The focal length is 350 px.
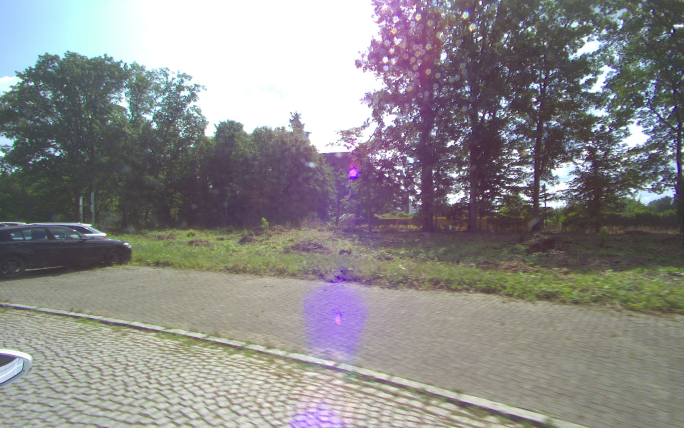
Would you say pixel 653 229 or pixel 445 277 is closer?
pixel 445 277

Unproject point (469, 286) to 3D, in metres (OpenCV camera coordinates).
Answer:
(2.85, 1.43, 7.87)

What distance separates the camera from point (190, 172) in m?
65.2

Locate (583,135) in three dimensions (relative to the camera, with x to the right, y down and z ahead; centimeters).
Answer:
(2324, -789, 3369)

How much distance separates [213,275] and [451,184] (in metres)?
30.9

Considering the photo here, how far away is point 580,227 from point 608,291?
35768 mm

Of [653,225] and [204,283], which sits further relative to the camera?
[653,225]

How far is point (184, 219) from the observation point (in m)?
60.6

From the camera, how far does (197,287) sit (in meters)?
8.43

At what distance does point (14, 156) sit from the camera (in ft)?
142

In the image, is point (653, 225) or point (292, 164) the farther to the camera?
point (292, 164)

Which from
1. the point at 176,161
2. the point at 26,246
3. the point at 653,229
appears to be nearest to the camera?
the point at 26,246

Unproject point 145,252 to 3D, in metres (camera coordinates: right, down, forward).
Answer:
(-7.27, 1.14, 12.89)

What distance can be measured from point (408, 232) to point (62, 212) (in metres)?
55.2

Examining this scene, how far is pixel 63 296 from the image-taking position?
7.50 m

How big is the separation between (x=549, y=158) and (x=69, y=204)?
69.1 metres

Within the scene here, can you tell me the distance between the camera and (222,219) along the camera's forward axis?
57608mm

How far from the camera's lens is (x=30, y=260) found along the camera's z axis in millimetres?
10276

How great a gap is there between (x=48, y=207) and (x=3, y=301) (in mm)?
53449

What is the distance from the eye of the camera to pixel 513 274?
9.01 m

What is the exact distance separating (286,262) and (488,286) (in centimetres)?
586

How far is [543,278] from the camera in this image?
7994mm

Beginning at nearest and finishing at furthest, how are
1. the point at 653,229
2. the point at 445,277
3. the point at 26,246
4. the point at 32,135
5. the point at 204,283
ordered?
the point at 445,277, the point at 204,283, the point at 26,246, the point at 653,229, the point at 32,135
